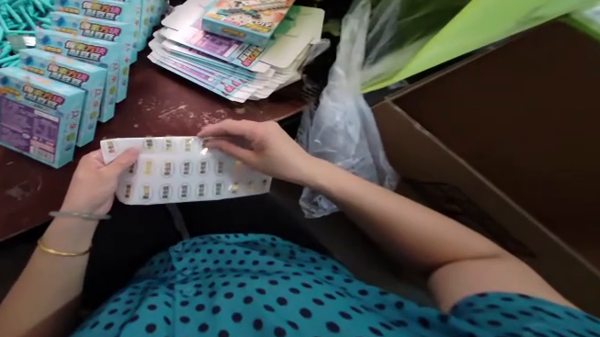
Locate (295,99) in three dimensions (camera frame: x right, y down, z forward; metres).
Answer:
(-0.002, -0.167, 0.556)

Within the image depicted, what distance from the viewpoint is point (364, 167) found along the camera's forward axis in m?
0.568

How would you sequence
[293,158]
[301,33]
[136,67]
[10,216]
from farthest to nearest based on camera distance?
[301,33] → [136,67] → [10,216] → [293,158]

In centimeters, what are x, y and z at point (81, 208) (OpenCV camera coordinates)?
(-22.9, 6.6, 27.7)

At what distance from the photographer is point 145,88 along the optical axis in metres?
0.465

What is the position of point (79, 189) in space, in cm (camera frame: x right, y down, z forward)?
(-23.0, 4.0, 27.1)

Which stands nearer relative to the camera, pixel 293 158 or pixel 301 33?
pixel 293 158

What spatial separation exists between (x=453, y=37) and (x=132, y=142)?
1.270 feet

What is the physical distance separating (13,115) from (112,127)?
0.160 m

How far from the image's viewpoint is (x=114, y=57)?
0.348m

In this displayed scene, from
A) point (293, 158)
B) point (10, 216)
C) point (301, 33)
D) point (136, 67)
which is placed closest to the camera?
point (293, 158)

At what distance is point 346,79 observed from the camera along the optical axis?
1.642ft

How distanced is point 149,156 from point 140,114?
0.677 feet

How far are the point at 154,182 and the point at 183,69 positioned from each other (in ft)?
0.992

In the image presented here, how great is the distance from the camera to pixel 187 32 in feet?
1.508

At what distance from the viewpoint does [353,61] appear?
0.497 meters

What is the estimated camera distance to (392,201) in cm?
37.8

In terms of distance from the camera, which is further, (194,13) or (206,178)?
(194,13)

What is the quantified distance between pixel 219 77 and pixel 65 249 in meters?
0.406

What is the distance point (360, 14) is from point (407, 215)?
1.367 feet

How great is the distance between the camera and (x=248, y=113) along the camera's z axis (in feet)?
1.690

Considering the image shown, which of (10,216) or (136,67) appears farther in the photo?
(136,67)

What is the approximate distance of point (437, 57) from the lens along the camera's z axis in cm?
41.2
